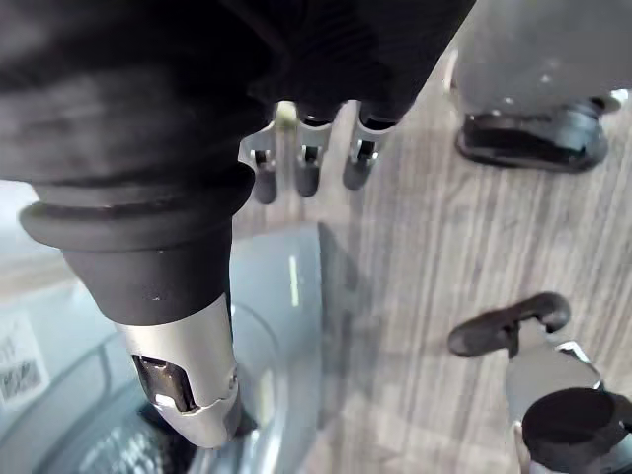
What's the range from the camera to the surface at (x=314, y=176)?
a: 18.8 cm b: 70.2 cm c: 36.3 cm

a: 18.8 cm

What's the range from the camera to the surface at (x=103, y=404)?
a: 23.1 cm b: 12.7 cm

a: 23.1 cm

What's the range from the camera to the surface at (x=499, y=207)?
a: 50.8 cm b: 10.8 cm c: 23.4 cm

a: 50.8 cm

What's the range from the camera to the surface at (x=342, y=459)?
a: 76.7 cm b: 152.7 cm

a: 76.7 cm

What's the range from the camera to the surface at (x=592, y=353)?
a: 76.2 cm b: 48.9 cm

b: 48.9 cm

What's the range from the camera to the surface at (x=428, y=115)?
a: 84.0 cm b: 133.9 cm c: 52.7 cm

c: 52.7 cm

does the surface at (x=459, y=133) exceed 33 cm in distance from the camera
a: No b: Yes

b: Yes

